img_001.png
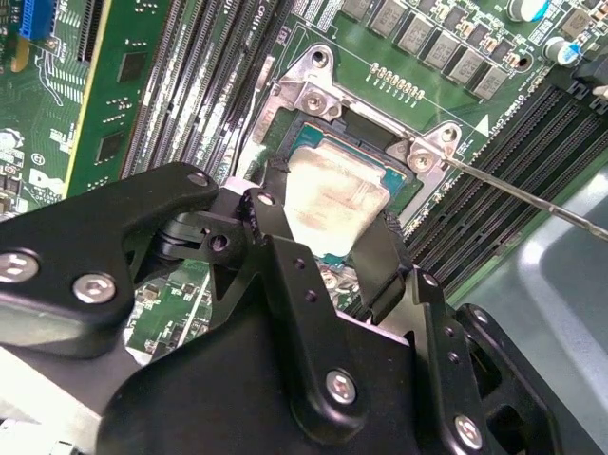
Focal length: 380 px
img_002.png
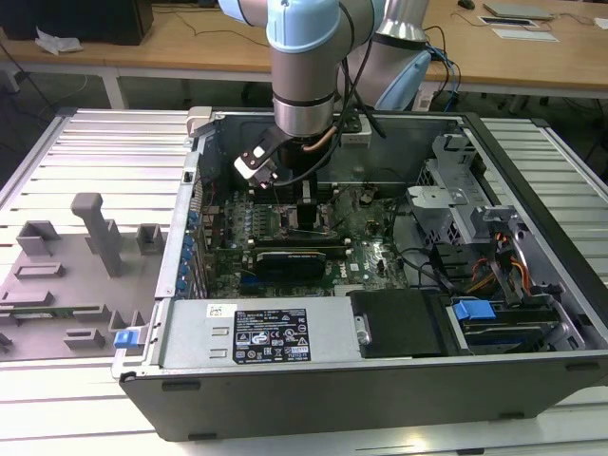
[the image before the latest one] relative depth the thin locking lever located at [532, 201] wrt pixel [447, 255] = -2.8 inches.
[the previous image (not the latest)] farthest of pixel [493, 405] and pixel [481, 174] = Pixel [481, 174].
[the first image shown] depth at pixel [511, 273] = 6.7 inches.
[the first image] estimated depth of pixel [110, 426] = 2.0 inches.
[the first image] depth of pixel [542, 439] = 3.3 inches.
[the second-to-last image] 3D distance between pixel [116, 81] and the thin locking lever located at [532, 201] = 4.9 inches.
